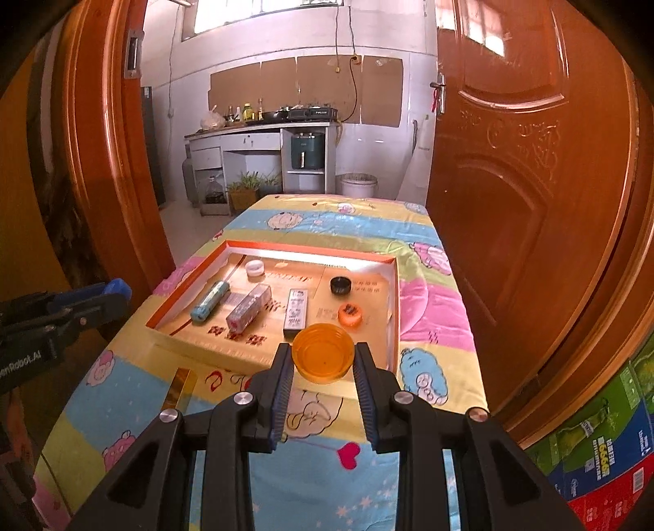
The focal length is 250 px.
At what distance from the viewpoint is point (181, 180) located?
232.5cm

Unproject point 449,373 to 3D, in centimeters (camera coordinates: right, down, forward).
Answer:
(14.1, 10.1, 24.7)

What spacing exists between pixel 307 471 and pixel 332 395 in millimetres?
82

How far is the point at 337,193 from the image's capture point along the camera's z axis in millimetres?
1875

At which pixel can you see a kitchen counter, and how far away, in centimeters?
[262,135], 151.7 centimeters

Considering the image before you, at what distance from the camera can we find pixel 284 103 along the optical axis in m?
1.76

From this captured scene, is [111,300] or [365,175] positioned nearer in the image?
[111,300]

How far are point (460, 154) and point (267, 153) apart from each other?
1.62 meters

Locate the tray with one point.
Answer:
(180,341)

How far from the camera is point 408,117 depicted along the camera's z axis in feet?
5.47

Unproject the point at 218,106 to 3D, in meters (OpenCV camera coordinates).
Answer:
(-1.041, -1.738, 1.818)

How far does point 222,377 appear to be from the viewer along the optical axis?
24.5cm

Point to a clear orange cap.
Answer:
(323,352)

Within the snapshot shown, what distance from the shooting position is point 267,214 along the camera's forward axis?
618mm

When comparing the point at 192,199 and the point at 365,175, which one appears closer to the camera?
the point at 365,175

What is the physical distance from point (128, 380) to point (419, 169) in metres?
1.66

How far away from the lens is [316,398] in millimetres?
230

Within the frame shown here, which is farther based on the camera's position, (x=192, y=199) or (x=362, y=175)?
(x=192, y=199)

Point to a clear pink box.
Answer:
(248, 307)

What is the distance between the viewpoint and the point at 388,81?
1503mm

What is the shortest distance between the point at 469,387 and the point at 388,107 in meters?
2.16
